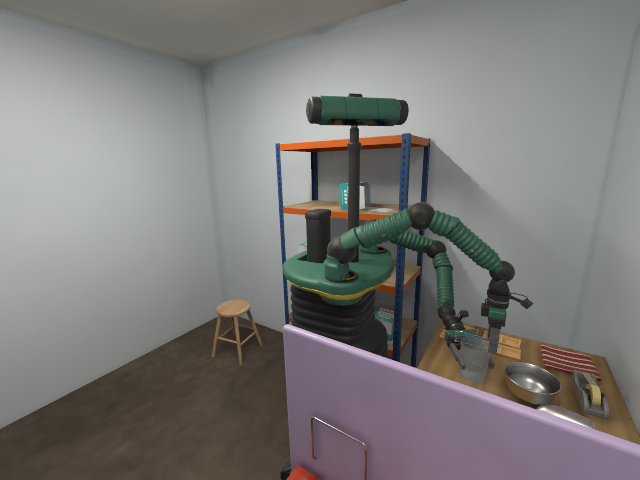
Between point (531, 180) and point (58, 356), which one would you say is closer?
point (531, 180)

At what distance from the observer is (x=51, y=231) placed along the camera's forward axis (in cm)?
206.9

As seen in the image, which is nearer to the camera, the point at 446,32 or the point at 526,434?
the point at 526,434

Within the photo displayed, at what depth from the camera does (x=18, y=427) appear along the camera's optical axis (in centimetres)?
197.3

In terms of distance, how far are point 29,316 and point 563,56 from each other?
11.620 feet

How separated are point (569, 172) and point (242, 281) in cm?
282.3

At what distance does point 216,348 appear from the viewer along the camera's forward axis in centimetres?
278.6

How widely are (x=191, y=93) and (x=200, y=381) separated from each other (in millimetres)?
2577

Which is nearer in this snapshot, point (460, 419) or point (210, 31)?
point (460, 419)

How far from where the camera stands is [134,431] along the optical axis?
192.3 cm

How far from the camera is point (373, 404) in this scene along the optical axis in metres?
0.737

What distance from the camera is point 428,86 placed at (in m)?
1.812

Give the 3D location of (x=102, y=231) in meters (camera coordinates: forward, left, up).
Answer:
(2.328, 1.713, 0.067)

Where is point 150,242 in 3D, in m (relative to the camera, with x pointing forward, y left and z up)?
(2.650, 1.520, -0.022)

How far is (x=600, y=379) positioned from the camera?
3.398 ft

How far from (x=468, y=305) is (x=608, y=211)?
89.2 centimetres

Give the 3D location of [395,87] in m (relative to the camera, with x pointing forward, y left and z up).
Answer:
(1.918, -0.490, 0.989)

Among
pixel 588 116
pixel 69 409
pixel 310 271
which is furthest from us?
pixel 69 409

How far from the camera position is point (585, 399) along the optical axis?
0.908 metres

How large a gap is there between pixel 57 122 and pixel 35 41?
0.485m

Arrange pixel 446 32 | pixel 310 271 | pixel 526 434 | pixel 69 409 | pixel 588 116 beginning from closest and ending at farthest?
1. pixel 526 434
2. pixel 310 271
3. pixel 588 116
4. pixel 446 32
5. pixel 69 409

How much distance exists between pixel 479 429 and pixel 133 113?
9.689 ft

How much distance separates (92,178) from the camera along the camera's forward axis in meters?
2.233
